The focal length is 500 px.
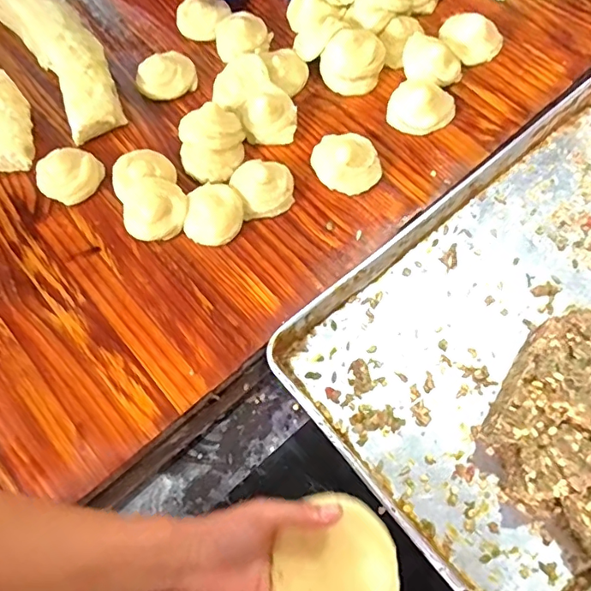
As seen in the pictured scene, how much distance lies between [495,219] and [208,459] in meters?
0.47

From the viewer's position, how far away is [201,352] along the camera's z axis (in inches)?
22.88

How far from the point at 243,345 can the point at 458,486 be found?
11.08 inches

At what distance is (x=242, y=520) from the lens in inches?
15.07

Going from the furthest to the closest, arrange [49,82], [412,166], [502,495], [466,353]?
[49,82] → [412,166] → [466,353] → [502,495]

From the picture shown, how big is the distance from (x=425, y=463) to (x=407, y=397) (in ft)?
0.24

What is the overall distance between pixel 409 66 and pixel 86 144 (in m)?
0.46

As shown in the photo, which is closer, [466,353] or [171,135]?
[466,353]

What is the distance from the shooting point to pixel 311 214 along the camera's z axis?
0.64 meters

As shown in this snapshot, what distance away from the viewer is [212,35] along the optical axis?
0.75m

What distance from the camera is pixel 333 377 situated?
0.59m

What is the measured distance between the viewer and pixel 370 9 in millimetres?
741

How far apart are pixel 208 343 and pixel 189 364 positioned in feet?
0.10

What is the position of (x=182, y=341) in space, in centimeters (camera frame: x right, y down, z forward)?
(-13.3, 5.4, 58.7)

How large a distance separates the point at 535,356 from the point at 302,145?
1.290ft

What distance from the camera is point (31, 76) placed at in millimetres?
760

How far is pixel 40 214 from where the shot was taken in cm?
66.4

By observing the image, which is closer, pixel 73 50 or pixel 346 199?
pixel 346 199

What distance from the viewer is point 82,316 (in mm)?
608

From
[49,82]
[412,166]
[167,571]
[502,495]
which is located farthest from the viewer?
[49,82]

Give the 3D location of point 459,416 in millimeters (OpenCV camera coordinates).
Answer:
(186, 138, 571)

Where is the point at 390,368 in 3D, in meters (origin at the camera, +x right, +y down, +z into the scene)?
(0.112, 0.087, 0.593)
